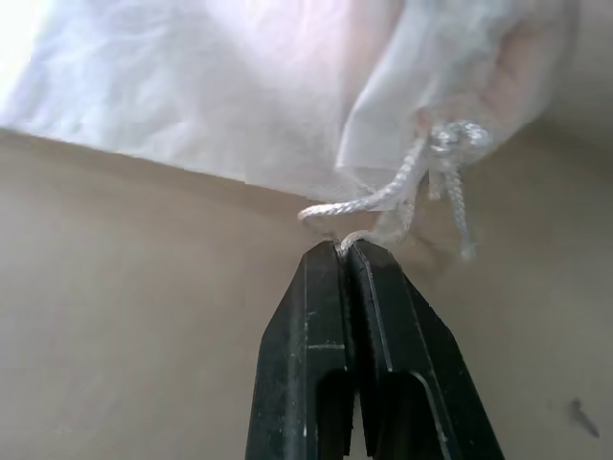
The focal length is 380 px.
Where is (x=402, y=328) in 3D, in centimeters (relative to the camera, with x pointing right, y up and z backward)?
(1.6, -1.6, -6.4)

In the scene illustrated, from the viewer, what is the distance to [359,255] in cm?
8.2

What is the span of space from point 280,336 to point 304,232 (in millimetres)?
43

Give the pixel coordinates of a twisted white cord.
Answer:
(384, 196)

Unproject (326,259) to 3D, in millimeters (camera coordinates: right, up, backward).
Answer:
(4, -6, -82)

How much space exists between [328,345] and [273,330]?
1.2cm

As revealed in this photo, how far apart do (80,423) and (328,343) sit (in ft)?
0.201

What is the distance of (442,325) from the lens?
6.6 centimetres

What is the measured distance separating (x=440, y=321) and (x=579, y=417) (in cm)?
5.6

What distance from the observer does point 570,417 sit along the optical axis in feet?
0.293

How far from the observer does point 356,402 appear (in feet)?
0.222

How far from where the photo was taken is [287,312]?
0.070 metres

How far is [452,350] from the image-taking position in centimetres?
6.2

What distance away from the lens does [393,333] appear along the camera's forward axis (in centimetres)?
6.3

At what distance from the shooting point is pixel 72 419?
0.269ft
